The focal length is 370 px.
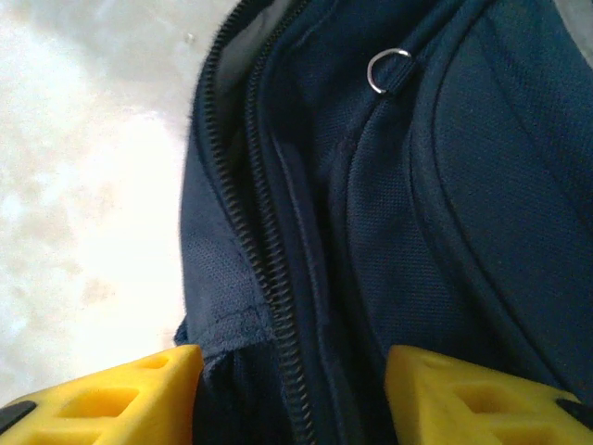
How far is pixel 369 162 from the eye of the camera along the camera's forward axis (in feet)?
0.396

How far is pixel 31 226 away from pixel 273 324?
0.353 feet

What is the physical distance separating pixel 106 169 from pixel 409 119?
0.365 ft

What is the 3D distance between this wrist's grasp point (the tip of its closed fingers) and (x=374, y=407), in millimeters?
34

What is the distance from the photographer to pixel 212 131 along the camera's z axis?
0.297ft

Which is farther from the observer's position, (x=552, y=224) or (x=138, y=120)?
(x=138, y=120)

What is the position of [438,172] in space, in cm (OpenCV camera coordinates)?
(4.5, -1.7, 11.6)

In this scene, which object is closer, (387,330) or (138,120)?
(387,330)

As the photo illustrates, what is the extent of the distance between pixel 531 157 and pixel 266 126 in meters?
0.087

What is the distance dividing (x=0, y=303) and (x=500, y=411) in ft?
0.519

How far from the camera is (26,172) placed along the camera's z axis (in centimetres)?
13.5

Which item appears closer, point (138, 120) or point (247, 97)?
point (247, 97)

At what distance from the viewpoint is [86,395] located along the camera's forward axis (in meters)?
0.067

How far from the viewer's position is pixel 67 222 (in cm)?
13.3

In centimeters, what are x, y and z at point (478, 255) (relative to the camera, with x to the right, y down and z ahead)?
(5.6, 0.9, 11.1)

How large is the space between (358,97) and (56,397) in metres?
0.116

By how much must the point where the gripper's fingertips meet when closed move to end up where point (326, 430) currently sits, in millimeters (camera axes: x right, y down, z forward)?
(6, 10, -14)

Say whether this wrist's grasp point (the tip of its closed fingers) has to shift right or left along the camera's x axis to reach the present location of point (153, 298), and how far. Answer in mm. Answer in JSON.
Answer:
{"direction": "left", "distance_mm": 52}

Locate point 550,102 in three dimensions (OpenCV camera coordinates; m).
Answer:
(0.083, -0.040, 0.117)

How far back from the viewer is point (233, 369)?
8.7cm

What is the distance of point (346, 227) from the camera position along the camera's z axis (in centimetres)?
11.8

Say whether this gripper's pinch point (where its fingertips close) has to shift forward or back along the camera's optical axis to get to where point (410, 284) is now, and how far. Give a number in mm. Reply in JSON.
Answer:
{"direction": "forward", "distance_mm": 21}

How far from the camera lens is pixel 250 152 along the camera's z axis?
0.098 metres

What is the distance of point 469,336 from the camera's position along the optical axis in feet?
0.368

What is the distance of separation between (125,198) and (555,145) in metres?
0.149
